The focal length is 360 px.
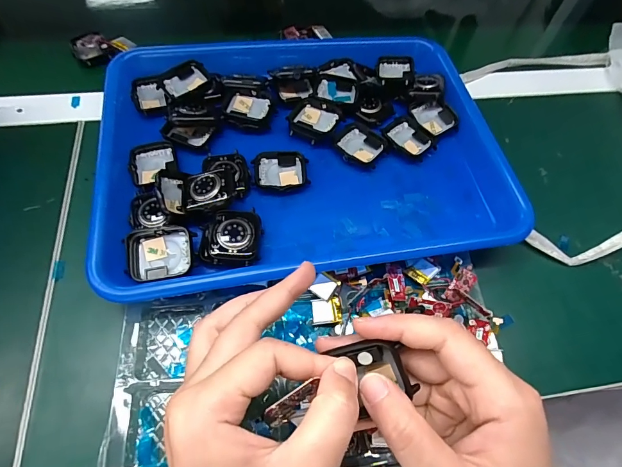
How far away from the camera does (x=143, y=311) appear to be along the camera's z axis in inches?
10.15

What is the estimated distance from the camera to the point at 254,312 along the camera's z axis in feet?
0.597

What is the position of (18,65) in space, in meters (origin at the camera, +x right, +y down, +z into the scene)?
(-0.940, -0.541, 1.164)

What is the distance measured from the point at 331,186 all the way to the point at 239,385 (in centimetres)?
19.5

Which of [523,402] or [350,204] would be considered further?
[350,204]

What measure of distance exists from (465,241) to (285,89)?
0.727 ft

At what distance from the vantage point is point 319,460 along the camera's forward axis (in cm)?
13.5

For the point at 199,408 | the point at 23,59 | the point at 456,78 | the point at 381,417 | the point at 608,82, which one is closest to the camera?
the point at 199,408

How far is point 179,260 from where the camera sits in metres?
0.254

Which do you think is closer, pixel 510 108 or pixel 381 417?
pixel 381 417

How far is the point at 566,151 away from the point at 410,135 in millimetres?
170

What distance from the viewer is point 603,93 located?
0.415m

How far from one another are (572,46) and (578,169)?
2.184 feet

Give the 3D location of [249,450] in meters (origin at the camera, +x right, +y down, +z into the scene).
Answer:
(-0.023, 0.083, 0.139)

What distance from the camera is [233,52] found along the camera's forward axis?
1.219ft

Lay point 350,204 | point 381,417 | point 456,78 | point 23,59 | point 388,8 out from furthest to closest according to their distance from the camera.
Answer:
point 23,59, point 388,8, point 456,78, point 350,204, point 381,417

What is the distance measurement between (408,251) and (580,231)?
0.172 m

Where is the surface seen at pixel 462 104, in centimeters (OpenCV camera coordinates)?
(14.3, -12.2, 34.1)

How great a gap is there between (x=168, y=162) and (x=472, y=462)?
28.6 centimetres

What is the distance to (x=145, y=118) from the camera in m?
0.323

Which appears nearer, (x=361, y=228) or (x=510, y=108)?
(x=361, y=228)

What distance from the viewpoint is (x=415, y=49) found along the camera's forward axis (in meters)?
0.383

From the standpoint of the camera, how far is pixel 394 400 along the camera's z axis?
159mm
